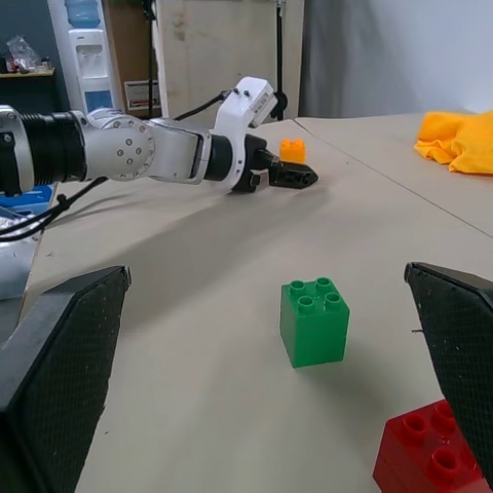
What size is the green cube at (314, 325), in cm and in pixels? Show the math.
True size ~ 4.8 cm
Edges: (310, 280), (319, 363)
Apparent size = sqrt((319 - 310)**2 + (363 - 280)**2) = 83 px
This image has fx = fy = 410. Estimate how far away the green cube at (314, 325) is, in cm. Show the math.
Distance = focal length * true size / apparent size = 410 * 4.8 / 83 = 23.7 cm
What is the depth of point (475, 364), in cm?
7.4
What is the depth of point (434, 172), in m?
0.546
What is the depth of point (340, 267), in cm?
32.8
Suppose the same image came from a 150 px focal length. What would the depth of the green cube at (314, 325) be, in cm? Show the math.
Distance = focal length * true size / apparent size = 150 * 4.8 / 83 = 8.7 cm
